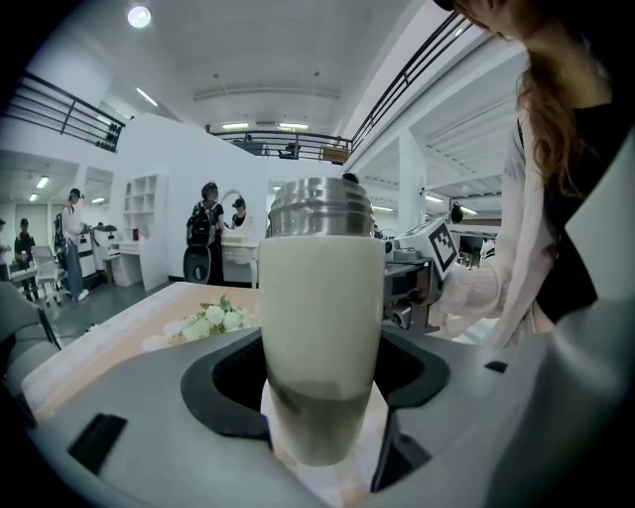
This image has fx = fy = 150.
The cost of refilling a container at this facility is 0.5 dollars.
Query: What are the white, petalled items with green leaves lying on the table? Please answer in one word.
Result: Flowers
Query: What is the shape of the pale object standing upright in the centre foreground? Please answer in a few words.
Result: Roughly cylindrical
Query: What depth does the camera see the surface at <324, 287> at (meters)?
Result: 0.080m
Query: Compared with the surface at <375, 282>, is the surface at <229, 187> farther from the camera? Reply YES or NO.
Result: YES
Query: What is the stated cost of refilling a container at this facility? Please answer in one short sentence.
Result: The stated cost of refilling a container is 0.5 dollars.
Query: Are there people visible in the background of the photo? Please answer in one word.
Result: Yes
